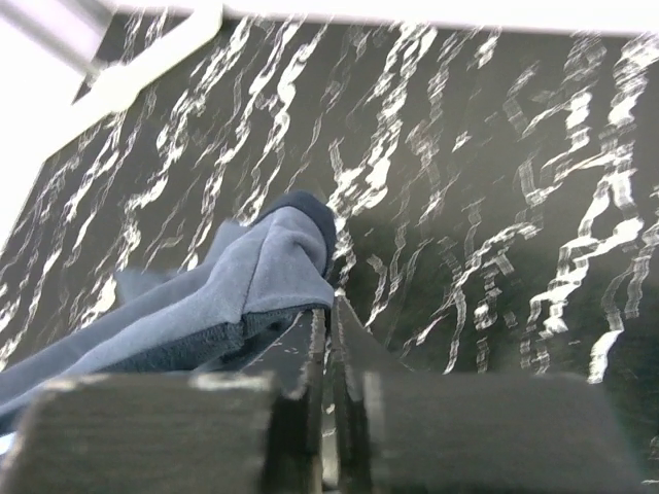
Query: Need depth of pixel x=77, y=260 from the camera.
(1) 0.536 m
(2) 0.267 m
Result: 1
Query: Which object lies further away from the lens, pixel x=531, y=182 or pixel x=313, y=117?
(1) pixel x=531, y=182
(2) pixel x=313, y=117
Result: 2
Query: Which lies at the greater depth: pixel x=352, y=334 or pixel x=418, y=166?
(1) pixel x=352, y=334
(2) pixel x=418, y=166
Result: 2
